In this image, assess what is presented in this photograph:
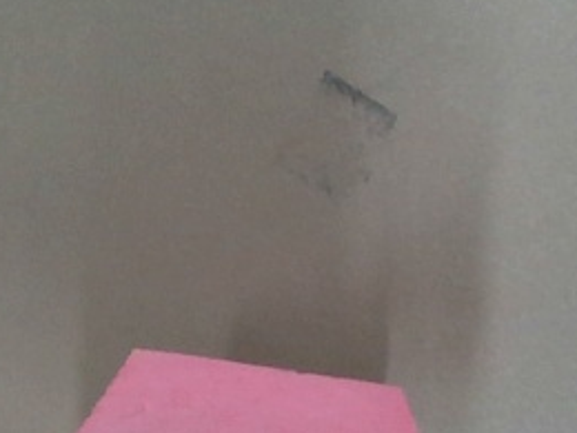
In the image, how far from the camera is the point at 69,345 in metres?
0.205

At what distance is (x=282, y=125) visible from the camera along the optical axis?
201 mm

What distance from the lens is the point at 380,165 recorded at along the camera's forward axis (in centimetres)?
19.9

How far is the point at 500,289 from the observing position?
19.5 cm

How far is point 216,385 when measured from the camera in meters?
0.163

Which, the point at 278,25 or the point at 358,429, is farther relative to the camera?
the point at 278,25

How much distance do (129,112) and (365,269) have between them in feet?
0.219

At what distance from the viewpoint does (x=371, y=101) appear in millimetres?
199

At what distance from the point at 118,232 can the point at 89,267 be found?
1.1 centimetres

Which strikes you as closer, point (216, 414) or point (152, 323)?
point (216, 414)

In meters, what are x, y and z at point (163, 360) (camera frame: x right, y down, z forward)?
(-0.025, 0.029, 0.172)

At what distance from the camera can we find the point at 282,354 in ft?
0.657

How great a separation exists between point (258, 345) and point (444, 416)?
0.046m

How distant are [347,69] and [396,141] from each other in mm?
20

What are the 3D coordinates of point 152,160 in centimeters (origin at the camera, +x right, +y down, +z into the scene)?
(-3.2, -1.3, 20.4)

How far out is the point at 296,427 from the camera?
14.9 centimetres

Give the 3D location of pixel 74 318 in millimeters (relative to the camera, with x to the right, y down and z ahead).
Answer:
(-51, 24, 205)

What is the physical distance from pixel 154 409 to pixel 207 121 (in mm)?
78

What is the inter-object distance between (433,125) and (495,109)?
1.4 cm

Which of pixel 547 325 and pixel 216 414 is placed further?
pixel 547 325

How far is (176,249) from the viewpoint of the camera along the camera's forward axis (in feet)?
0.667
